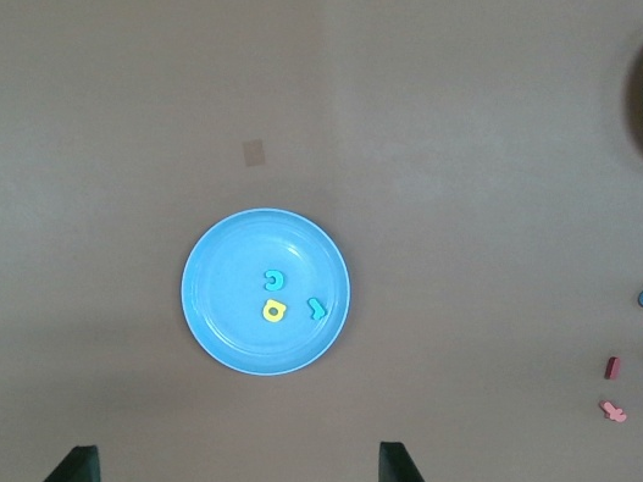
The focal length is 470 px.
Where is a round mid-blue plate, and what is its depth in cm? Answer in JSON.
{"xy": [264, 280], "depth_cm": 57.5}
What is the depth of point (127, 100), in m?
0.56
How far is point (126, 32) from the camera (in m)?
0.55
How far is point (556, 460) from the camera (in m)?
0.60
